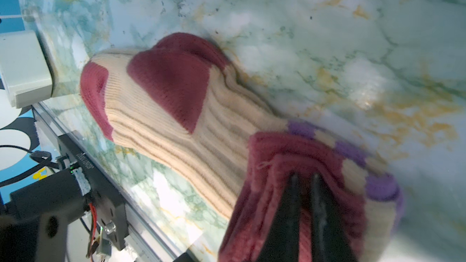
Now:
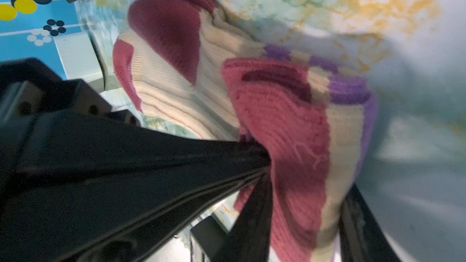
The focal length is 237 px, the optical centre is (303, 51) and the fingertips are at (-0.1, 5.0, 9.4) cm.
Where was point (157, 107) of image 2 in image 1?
[135, 141]
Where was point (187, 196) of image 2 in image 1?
out of view
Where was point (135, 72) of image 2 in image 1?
[109, 99]
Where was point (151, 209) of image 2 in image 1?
out of view
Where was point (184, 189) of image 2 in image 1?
out of view
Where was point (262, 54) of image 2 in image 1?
[285, 131]
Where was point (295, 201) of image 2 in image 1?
out of view
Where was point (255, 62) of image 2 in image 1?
[285, 140]
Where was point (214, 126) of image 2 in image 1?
[211, 177]
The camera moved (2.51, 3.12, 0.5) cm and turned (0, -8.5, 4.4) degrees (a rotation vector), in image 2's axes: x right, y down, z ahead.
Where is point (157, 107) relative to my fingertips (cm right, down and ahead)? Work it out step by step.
Same point in image 1: (135, 141)
Lens distortion: small
Corrected for the turn = (135, 141) rotated by (0, 8.5, -4.4) degrees = (190, 144)
Disparity in y = 144 - 107 = 37 px
Pixels from centre = 144 - 51 = 93 px
Depth = (focal length * move down - pixels from centre * move ahead) / disparity = (237 * 3.12 - 93 * 0.5) / 37 = (739.44 - 46.5) / 37 = 692.94 / 37 = 18.7 cm
Right of the camera ~ -11.7 cm
Down from the camera ~ 4.2 cm
Offset = (right, down, depth) - fingertips = (-11.7, 4.2, 18.7) - (-0.1, 5.0, 9.4) = (-11.6, -0.8, 9.3) cm
Is that point where the fingertips would close? no
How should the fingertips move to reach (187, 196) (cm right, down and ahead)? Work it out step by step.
Same point in image 1: out of view, so can't triangulate
Depth ~ 8.8 cm
Right of the camera ~ -4.4 cm
Down from the camera ~ 5.1 cm
Offset = (right, down, depth) - fingertips = (-4.4, 5.1, 8.8) - (-0.1, 5.0, 9.4) = (-4.3, 0.1, -0.6) cm
Is that point where the fingertips would close? maybe
